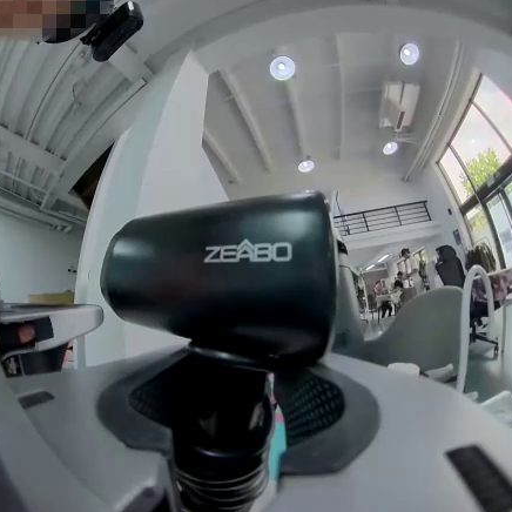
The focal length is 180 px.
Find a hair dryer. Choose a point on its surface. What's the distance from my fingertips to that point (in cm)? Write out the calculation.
Where the fingertips would meet: pixel (226, 341), depth ≈ 10.7 cm
Hair dryer: pixel (227, 278), depth ≈ 7.7 cm
Ahead = object depth − fingertip depth = 7.7 − 10.7 = -3.0 cm
Right of the fingertips ≈ 0.2 cm
Down from the fingertips ≈ -4.4 cm
Distance = √(ahead² + right² + down²) = √((-3.0)² + 0.2² + (-4.4)²) = 5.3 cm
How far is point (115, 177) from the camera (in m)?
0.469
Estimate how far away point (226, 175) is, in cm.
623.9
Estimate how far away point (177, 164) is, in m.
0.516
